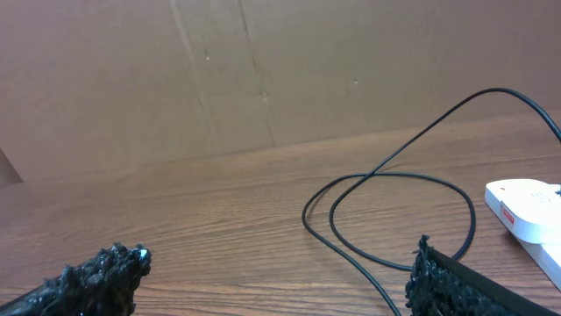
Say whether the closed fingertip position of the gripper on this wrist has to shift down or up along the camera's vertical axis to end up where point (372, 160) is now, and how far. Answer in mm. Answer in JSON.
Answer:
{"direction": "up", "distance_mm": 29}

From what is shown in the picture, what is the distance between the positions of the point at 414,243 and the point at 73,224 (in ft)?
1.98

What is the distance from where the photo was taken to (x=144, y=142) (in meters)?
0.72

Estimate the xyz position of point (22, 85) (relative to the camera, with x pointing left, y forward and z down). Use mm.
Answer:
(648, 715, -180)

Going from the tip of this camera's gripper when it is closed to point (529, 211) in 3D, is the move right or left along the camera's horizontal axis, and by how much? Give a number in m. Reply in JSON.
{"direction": "right", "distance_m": 0.227}

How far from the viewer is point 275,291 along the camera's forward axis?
1.004 feet

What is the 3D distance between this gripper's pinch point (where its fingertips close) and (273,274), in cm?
25.3

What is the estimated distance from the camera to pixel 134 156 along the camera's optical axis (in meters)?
0.75

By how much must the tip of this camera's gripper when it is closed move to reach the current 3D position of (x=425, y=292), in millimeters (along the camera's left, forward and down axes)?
(-46, -7, 7)

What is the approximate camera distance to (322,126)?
0.62 m

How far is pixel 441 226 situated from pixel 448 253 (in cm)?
4.2

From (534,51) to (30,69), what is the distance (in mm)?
1067

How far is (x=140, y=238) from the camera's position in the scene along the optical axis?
45.6 centimetres

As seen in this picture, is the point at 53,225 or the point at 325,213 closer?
the point at 325,213

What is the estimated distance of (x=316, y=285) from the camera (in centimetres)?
30.0

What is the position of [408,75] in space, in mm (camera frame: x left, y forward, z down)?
(-251, 543, -155)

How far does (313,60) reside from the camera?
562 mm

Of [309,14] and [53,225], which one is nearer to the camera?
[309,14]

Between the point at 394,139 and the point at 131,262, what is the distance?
544mm

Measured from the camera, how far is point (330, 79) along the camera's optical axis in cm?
57.3

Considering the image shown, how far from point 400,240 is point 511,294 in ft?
0.94

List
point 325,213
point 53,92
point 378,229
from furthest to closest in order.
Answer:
point 53,92 > point 325,213 > point 378,229

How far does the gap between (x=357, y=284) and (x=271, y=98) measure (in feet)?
1.39

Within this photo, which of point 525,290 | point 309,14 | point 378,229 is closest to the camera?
point 525,290

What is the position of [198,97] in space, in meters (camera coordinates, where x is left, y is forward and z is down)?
(0.179, 0.643, -0.133)

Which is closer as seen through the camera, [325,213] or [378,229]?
[378,229]

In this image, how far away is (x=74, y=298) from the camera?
0.214ft
